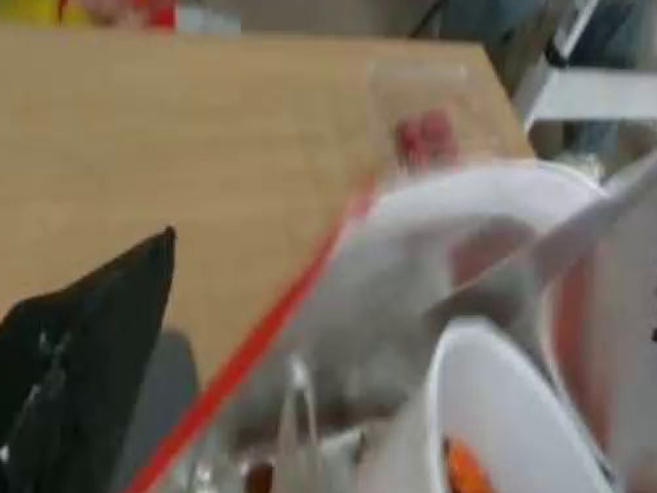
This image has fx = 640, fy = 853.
In this image, is point (610,136) over 0.8 m away from the camera? (Y/N)
Answer: Y
I want to know how far point (645,26) is from the camera. (Unit: m) Tell me briefly.
Answer: About 1.95 m.
Which of point (134,119) and point (111,5) is the camera farther from? Tell me briefly.
Answer: Point (111,5), by depth.
Point (253,149) and point (203,18): which is further from the camera? Tell me briefly.
Answer: Point (203,18).
Camera-to-point (549,102) range? (Unit: m) Tell me briefly.
Answer: 1.71 m, roughly.
